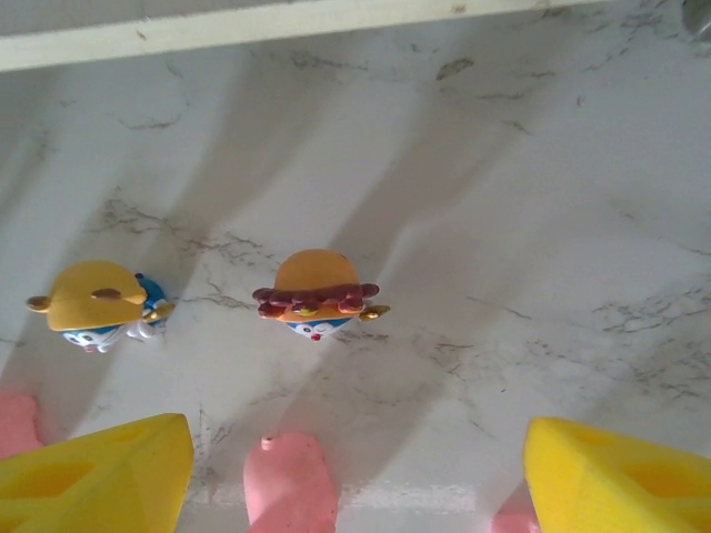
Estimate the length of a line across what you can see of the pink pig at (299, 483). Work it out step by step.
True span: about 3.1 cm
Edge pixels: (244, 483), (332, 483)
Span in pixels = 332 - 244 = 88 px
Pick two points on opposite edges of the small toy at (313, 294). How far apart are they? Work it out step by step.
True span: about 3.2 cm
Edge pixels: (260, 315), (358, 277)
Span in pixels = sqrt((358 - 260)^2 + (315 - 277)^2) = 105 px
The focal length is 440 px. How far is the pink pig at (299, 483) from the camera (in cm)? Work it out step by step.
Distance from the camera = focal length * true span / span in pixels = 440 * 3.1 / 88 = 15.5 cm
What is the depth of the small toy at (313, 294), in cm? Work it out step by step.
Distance from the camera = focal length * true span / span in pixels = 440 * 3.2 / 105 = 13.4 cm
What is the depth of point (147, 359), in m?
0.175
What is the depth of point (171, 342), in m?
0.174
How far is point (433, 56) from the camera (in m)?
0.166
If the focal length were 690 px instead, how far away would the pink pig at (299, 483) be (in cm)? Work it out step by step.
Distance from the camera = focal length * true span / span in pixels = 690 * 3.1 / 88 = 24.3 cm
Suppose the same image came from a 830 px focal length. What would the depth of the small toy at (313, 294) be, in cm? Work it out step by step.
Distance from the camera = focal length * true span / span in pixels = 830 * 3.2 / 105 = 25.3 cm
